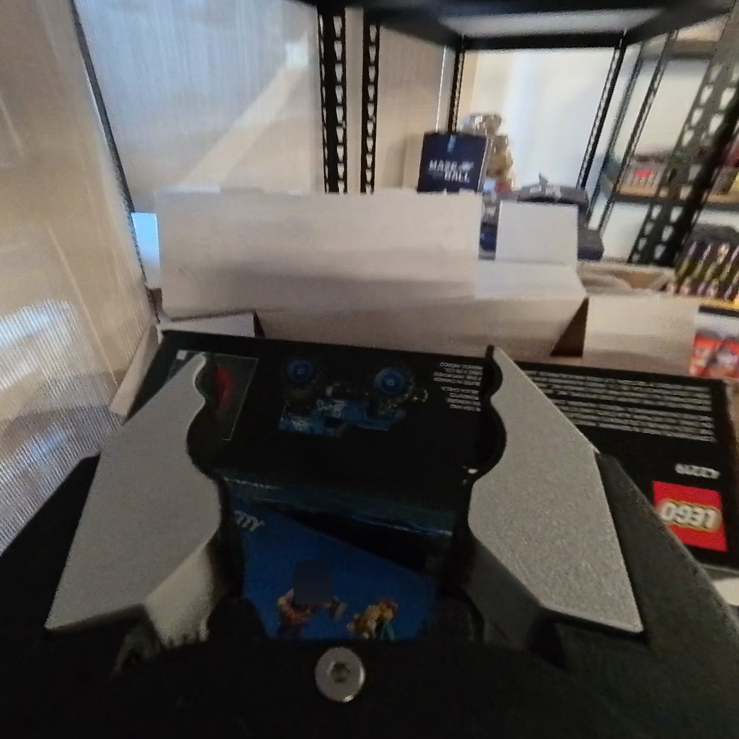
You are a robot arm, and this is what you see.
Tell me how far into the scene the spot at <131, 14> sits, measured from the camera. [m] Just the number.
0.441
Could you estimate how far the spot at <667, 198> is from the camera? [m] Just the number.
0.705
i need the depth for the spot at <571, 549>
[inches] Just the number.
2.7
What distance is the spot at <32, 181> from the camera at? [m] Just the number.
0.320
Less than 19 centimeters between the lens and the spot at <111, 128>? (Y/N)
N.
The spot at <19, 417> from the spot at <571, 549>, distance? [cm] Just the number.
45.3
